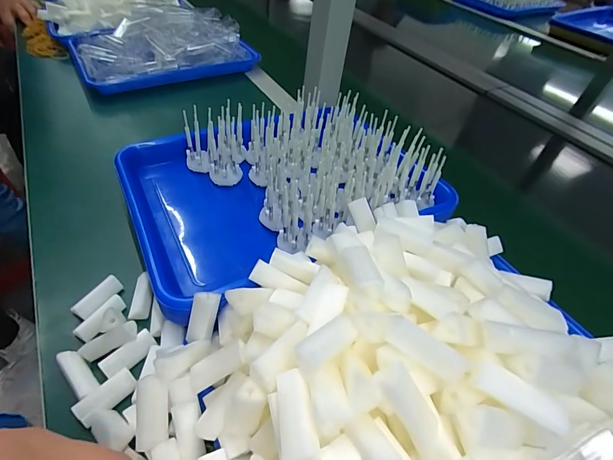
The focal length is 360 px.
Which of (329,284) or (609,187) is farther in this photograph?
(609,187)

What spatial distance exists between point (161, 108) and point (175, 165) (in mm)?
239

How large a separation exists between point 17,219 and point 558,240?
5.404 ft

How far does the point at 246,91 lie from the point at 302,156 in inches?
11.64

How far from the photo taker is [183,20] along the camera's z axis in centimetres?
69.4

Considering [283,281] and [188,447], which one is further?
[283,281]

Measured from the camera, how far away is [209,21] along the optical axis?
2.492ft

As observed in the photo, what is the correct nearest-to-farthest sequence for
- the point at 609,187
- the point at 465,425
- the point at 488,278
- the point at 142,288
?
the point at 465,425
the point at 488,278
the point at 142,288
the point at 609,187

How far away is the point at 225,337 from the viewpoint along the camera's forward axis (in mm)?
260

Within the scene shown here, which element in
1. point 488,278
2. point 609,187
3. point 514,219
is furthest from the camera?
point 514,219

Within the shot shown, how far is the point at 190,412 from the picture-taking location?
24.4 cm

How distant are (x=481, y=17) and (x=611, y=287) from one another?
1.054 metres

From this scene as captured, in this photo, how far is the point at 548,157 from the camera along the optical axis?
4.193 feet

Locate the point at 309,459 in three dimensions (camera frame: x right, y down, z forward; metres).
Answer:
(0.001, 0.121, 0.190)

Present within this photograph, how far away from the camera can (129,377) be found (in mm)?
283

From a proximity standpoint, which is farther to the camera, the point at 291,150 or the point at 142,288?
the point at 291,150

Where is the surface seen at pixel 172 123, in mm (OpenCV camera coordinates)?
(-233, -183, 604)

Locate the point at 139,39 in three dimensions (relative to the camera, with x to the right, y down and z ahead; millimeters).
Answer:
(-327, -370, 677)

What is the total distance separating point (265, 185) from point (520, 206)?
4.106ft

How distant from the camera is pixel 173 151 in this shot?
43.6 centimetres

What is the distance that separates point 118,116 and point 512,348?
2.069 feet

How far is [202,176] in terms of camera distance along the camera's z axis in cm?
44.0

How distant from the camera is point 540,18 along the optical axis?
137.6cm
